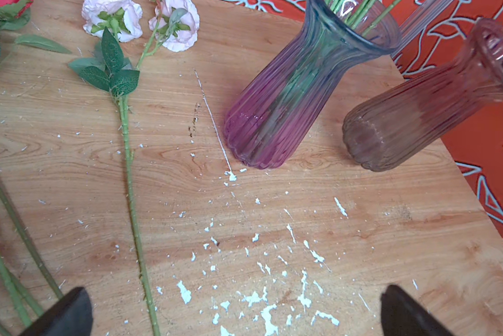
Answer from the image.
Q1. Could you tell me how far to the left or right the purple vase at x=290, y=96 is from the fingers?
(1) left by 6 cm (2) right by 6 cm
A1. (2)

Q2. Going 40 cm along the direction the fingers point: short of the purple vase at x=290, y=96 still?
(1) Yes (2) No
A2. (2)

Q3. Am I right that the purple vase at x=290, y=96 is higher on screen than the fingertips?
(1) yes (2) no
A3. (1)

